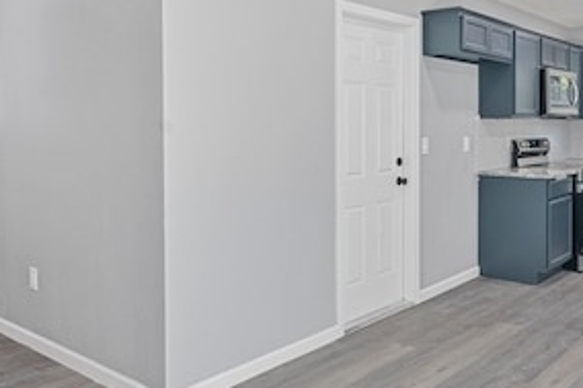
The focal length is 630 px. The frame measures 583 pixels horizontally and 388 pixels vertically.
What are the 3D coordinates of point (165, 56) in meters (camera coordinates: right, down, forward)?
(-0.58, -0.65, 2.98)

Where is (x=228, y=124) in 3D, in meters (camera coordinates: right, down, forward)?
(-0.31, -0.37, 3.28)

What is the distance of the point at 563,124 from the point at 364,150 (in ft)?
12.9

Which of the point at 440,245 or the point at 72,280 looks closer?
the point at 72,280

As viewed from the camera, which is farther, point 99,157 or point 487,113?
point 487,113

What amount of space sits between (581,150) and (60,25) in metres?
5.89

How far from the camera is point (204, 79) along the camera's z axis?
314 centimetres

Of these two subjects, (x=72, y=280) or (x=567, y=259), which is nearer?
(x=72, y=280)

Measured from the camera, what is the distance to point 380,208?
14.4 feet

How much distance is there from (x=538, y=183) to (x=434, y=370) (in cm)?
223

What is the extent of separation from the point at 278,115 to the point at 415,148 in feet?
4.69

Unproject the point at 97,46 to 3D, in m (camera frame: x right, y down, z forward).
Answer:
(-1.00, -0.78, 3.37)

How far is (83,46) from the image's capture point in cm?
347

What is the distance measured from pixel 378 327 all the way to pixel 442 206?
123cm

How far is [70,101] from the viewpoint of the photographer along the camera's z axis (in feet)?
11.8

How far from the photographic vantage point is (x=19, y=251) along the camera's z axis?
414 centimetres

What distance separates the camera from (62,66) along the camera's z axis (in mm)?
3629

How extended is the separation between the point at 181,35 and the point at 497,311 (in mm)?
2917

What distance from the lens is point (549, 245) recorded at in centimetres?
502

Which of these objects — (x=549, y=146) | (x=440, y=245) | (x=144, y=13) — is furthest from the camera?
(x=549, y=146)

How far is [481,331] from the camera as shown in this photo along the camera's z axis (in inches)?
159

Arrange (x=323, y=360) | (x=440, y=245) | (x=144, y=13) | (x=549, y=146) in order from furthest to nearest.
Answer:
(x=549, y=146) > (x=440, y=245) > (x=323, y=360) > (x=144, y=13)

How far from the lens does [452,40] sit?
4.44m
